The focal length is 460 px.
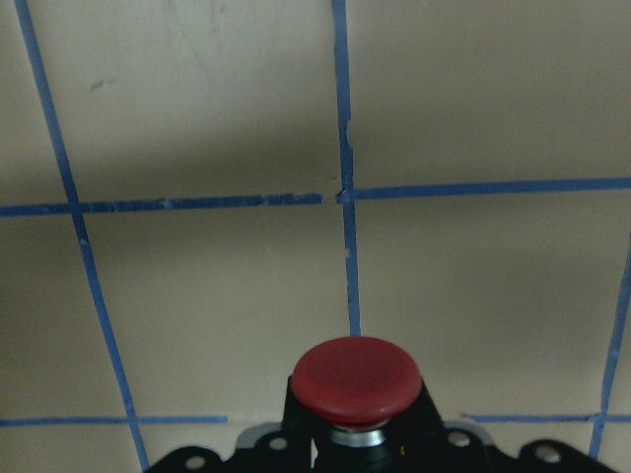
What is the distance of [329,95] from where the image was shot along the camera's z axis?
0.350 meters

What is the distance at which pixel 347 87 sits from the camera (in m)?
0.347

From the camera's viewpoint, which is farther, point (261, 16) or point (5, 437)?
point (5, 437)

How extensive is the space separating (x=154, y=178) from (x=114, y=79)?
0.269 ft

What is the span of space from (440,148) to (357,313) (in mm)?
164

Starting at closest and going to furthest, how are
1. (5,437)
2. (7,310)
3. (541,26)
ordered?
(541,26)
(7,310)
(5,437)

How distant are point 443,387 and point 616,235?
0.205m

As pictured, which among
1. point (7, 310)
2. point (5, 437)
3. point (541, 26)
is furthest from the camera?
point (5, 437)

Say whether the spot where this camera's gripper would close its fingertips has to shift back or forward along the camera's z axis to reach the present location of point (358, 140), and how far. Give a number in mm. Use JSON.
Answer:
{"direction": "forward", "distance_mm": 201}

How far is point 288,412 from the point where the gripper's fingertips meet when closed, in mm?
36

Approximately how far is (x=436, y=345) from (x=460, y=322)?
32 mm

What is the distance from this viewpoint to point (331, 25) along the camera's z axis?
332 millimetres

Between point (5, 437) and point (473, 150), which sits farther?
point (5, 437)

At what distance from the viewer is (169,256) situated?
0.407 metres

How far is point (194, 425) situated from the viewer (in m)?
0.475

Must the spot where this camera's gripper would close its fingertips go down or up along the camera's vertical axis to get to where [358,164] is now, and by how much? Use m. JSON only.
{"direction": "up", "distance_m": 0.116}

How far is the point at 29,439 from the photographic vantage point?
19.56 inches

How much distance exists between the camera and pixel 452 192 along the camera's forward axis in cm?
37.2

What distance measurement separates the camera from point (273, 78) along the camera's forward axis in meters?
0.348

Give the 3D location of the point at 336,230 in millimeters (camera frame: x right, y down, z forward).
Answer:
(14, -5, 389)

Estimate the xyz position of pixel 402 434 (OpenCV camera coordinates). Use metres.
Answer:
(0.023, 0.056, 0.129)

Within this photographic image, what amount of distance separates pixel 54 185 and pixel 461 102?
1.123ft

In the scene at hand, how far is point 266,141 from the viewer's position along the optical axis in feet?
1.199

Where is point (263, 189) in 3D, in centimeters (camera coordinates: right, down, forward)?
(-4.7, -3.8, 38.0)

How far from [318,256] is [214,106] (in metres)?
0.151

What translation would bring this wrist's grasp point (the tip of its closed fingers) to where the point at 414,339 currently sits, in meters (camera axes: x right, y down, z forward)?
(0.076, 0.038, 0.263)

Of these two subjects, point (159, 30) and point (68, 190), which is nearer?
point (159, 30)
